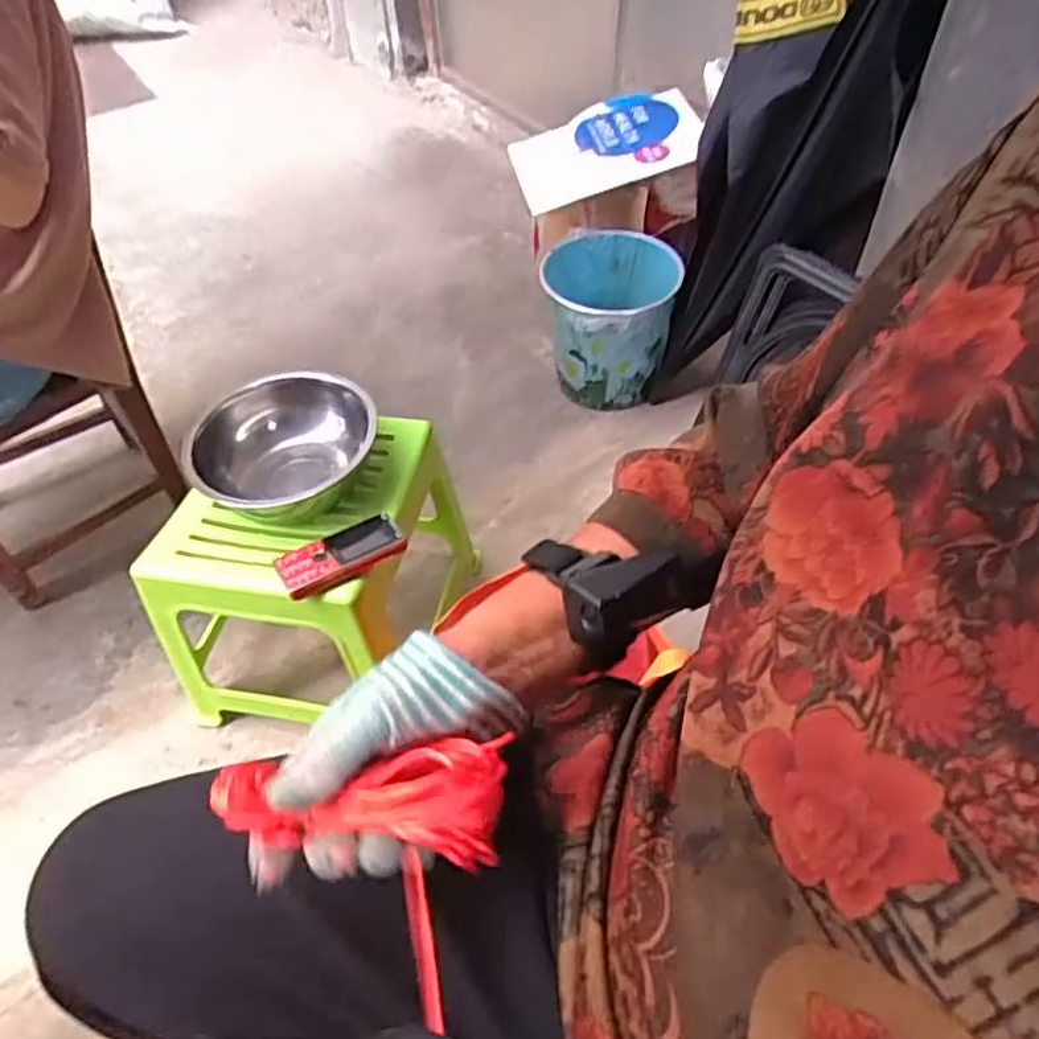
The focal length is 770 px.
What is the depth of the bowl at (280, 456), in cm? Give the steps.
Endpoints: (183, 446), (372, 446)
True span ≈ 21.0 cm
Span in the image = 372 - 183 = 189 px
Distance = focal length × true span / span in the image = 770 × 21.0 / 189 = 85.6 cm
